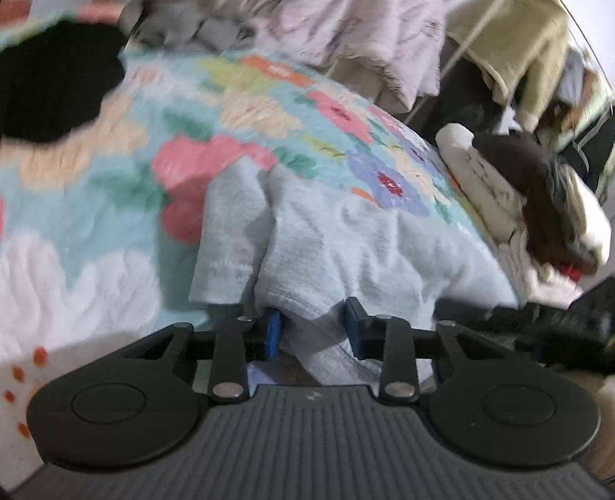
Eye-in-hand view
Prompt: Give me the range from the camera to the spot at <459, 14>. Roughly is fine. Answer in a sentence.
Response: The distance between the lens and the spot at <459, 14> is 37 in.

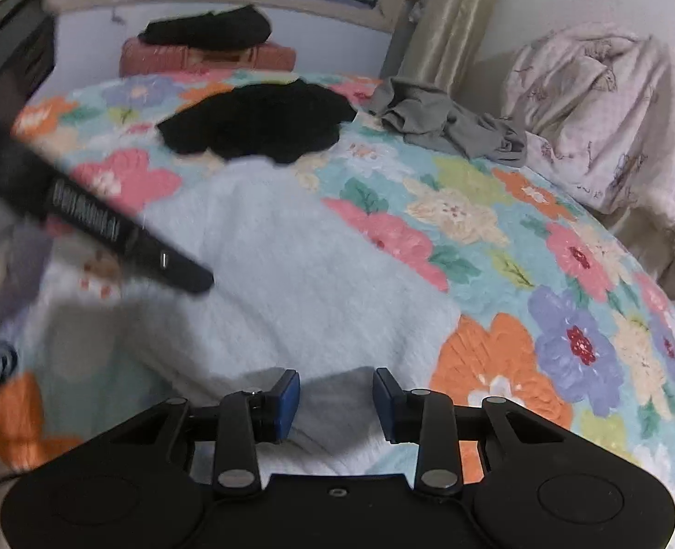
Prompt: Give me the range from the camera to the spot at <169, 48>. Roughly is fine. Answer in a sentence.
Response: The distance between the lens and the spot at <169, 48> is 22 in.

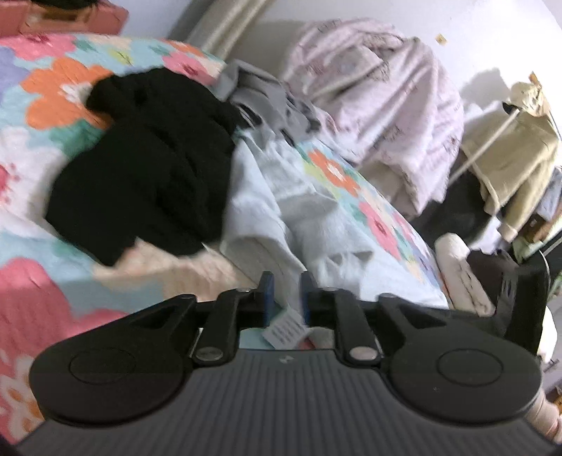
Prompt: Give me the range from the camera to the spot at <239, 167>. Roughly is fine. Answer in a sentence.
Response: The distance between the lens and the spot at <239, 167> is 10 in.

